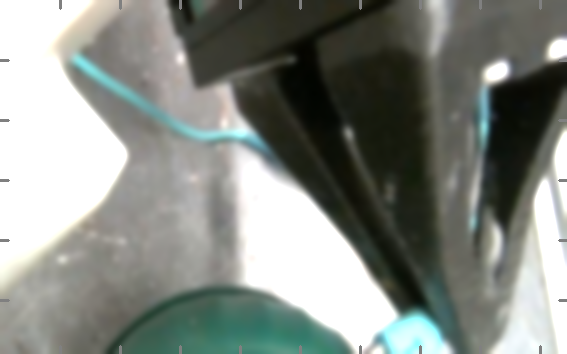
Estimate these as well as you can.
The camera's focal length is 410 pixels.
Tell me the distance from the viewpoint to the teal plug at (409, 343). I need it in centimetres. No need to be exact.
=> 9
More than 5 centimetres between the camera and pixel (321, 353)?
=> Yes
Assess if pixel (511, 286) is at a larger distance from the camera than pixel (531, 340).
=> No
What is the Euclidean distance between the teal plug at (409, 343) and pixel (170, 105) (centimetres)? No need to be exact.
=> 16
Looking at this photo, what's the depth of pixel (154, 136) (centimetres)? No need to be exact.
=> 20
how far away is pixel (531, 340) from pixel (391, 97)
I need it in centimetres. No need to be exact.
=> 21
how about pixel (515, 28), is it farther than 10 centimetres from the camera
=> No
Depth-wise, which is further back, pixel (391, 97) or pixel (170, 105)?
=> pixel (170, 105)
